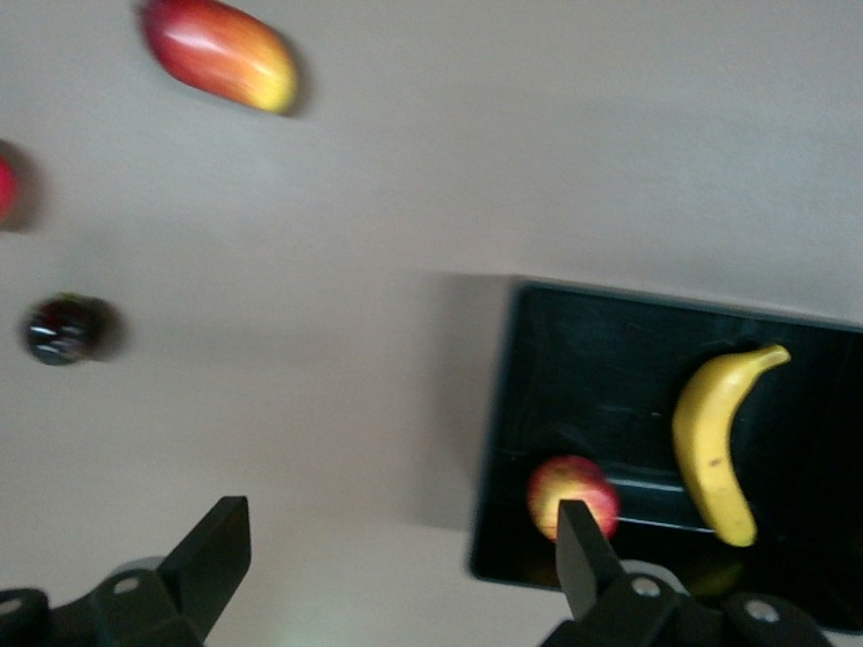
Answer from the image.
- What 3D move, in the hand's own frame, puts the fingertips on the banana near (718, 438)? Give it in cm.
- In the end effector's own frame, reaching the banana near (718, 438) takes a move of 24.9 cm right, 5.5 cm down and 27.2 cm forward.
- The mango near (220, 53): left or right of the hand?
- Relative to the end effector, the mango near (220, 53) falls on the left.
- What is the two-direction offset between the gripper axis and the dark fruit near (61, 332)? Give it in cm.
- The in-plane displacement from the gripper axis to the dark fruit near (61, 332) amounts to 30.7 cm left and 3.5 cm up.
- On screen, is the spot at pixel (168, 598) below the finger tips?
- Yes.
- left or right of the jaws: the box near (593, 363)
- Relative to the end effector, the box near (593, 363) falls on the right.
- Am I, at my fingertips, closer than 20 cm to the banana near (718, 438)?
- no
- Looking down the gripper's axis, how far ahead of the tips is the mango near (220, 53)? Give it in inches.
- Along where the gripper points, the separation between its tips and the mango near (220, 53) is 9.1 in.
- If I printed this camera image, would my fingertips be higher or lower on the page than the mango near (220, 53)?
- In the camera image, the fingertips appear lower than the mango near (220, 53).
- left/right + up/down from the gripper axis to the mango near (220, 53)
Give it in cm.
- To line the gripper up with the mango near (220, 53) in its own frame, it should move 14.5 cm left and 24.2 cm up.
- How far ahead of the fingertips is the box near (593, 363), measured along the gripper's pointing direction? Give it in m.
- Ignoring sideways offset, the box near (593, 363) is ahead of the fingertips along the approach axis by 0.305 m.
